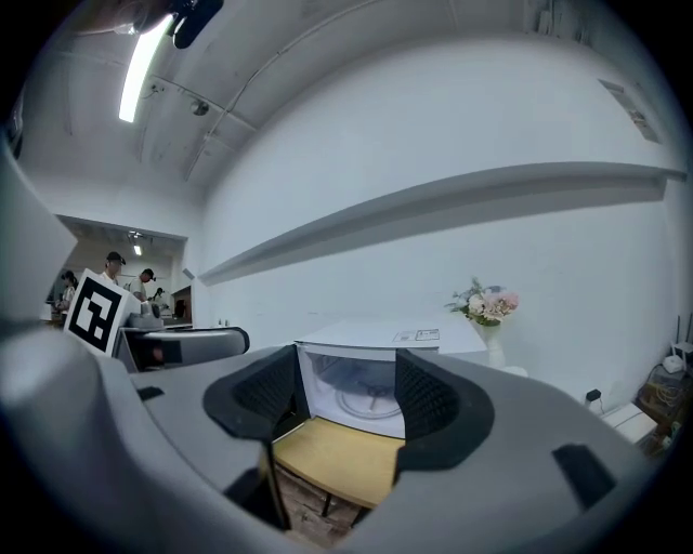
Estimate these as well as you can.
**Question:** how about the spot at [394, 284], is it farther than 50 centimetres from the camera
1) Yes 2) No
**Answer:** 1)

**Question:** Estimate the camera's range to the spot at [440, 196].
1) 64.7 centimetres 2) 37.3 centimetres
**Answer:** 1)

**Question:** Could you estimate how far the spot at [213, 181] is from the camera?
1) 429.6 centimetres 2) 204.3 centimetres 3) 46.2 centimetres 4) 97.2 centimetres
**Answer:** 2)

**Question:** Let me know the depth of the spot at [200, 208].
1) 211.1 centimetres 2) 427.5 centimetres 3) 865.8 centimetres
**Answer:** 1)

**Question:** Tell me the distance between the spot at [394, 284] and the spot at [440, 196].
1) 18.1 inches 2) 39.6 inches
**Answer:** 1)

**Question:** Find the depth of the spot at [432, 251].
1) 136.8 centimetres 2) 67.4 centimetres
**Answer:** 2)

